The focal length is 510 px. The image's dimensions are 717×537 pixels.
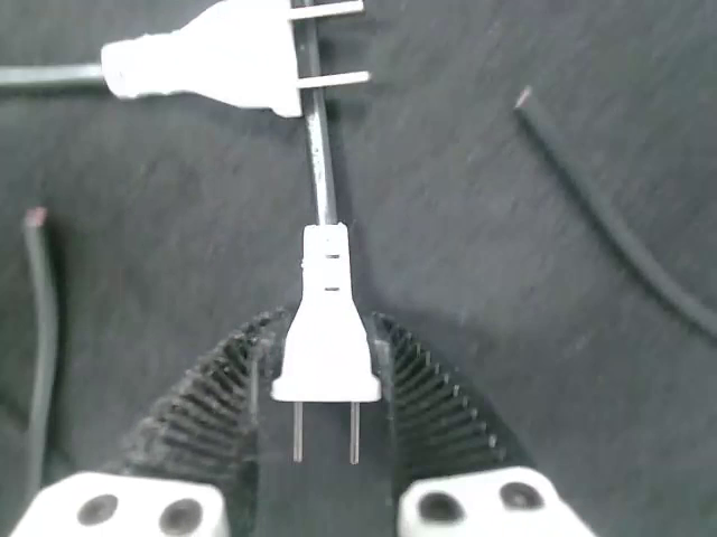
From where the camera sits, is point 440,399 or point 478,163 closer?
point 440,399

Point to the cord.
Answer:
[320,168]

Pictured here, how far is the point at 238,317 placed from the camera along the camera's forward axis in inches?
4.92

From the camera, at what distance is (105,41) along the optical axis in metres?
0.108

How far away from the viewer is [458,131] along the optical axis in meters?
0.116

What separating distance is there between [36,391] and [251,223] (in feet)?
0.227

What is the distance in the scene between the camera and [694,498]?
0.146m

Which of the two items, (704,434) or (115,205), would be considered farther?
(704,434)

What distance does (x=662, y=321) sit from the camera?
13.1cm

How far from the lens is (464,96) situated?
114 mm

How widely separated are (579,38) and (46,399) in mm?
153

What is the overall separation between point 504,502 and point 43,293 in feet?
0.359

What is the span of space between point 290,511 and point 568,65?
133 millimetres

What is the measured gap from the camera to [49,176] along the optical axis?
11.4 cm

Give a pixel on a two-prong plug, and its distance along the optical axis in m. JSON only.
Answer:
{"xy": [328, 357], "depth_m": 0.108}

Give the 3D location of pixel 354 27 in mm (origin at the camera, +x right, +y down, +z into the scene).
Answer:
(1, -50, 109)

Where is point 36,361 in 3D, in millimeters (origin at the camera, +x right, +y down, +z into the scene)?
(-78, 25, 126)

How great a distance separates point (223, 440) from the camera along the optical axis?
87 mm

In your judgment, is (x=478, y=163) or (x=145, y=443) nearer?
(x=145, y=443)
